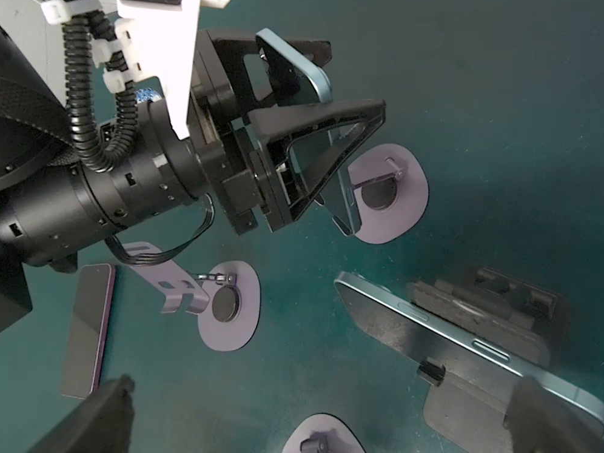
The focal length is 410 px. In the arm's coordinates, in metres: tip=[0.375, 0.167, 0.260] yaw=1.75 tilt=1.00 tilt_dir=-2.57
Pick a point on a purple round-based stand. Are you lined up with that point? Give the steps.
Purple round-based stand: pixel (385, 222)
Where the gripper would land, going straight down: (468, 380)
Gap right in the picture ~ -0.068 m
Gap up in the picture ~ 0.114 m
Picture right, in the arm's axes = (cos(yaw), sin(yaw)) = (cos(1.75), sin(1.75)) = (-0.178, 0.984)
Picture up, in the arm's axes = (-sin(yaw), cos(yaw)) = (-0.984, -0.178)
Move = gap right * picture right + gap up * picture up = -0.068 * (-0.178, 0.984) + 0.114 * (-0.984, -0.178) = (-0.100, -0.087) m
Target = tip + move = (0.375, 0.167) + (-0.100, -0.087) = (0.275, 0.080) m
Length of the move = sqrt((-0.100)**2 + (-0.087)**2) = 0.133 m
Lined up (within 0.02 m)? 0.133 >= 0.02, so no
